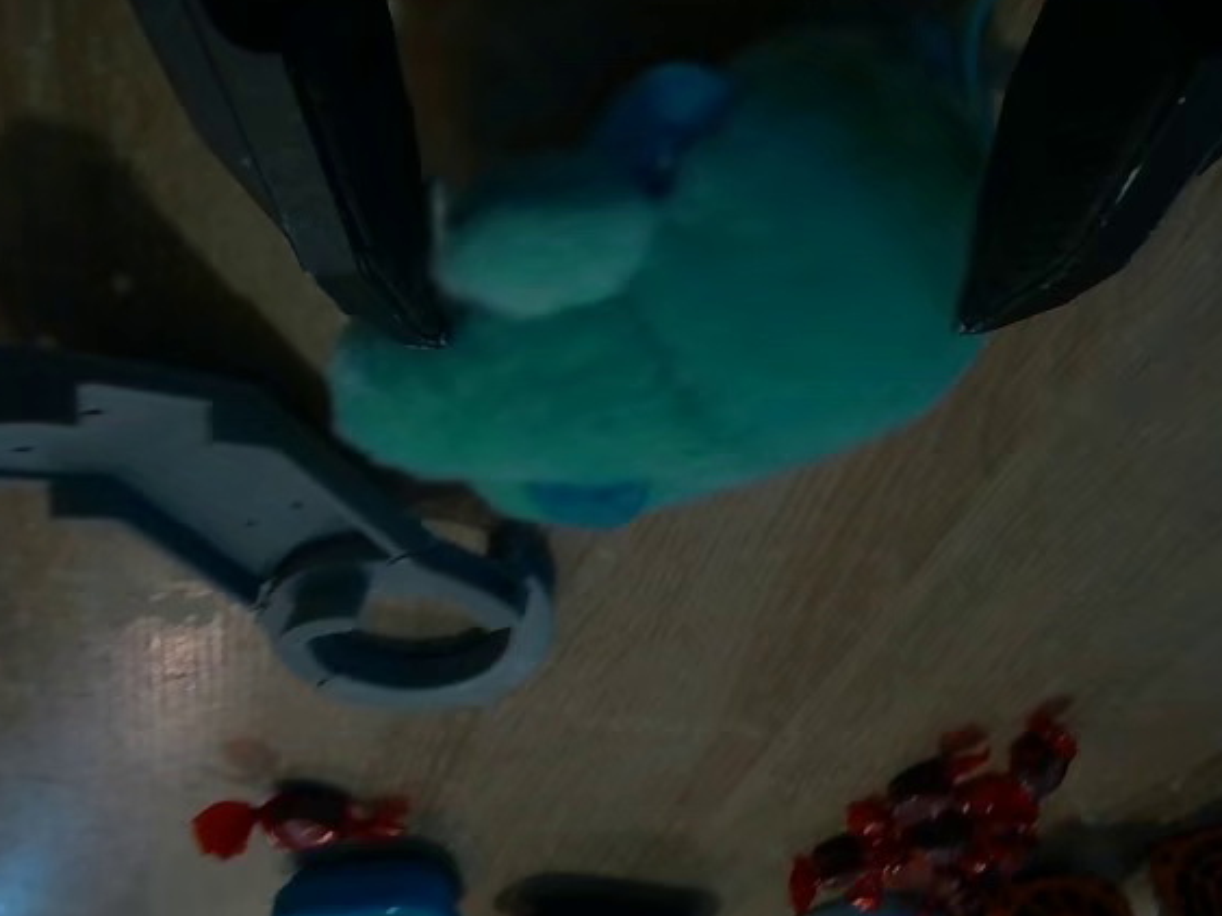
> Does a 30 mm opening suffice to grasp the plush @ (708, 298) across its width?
No
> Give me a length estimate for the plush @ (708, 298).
92 mm
